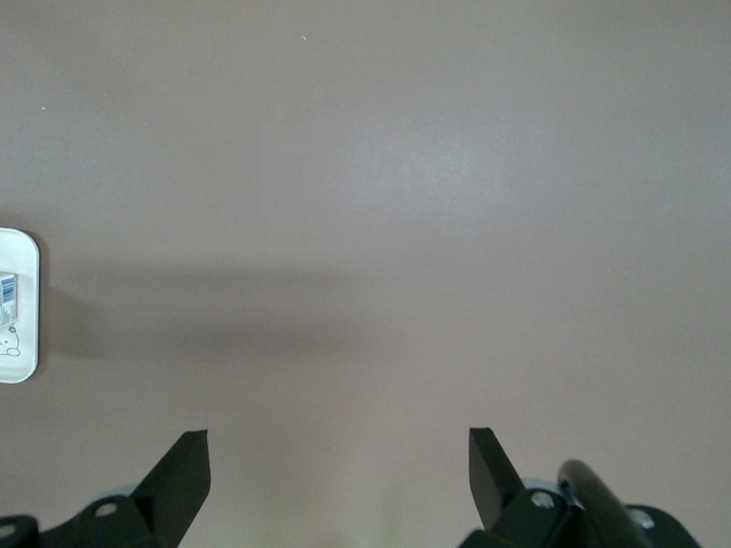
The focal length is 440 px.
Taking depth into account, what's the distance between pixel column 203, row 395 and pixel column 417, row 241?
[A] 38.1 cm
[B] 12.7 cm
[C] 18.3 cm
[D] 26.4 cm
A
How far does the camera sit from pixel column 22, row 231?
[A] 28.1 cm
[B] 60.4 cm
B
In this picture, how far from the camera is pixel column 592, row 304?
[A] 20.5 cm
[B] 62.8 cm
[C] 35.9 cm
B
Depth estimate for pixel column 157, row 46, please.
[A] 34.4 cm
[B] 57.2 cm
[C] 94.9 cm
B
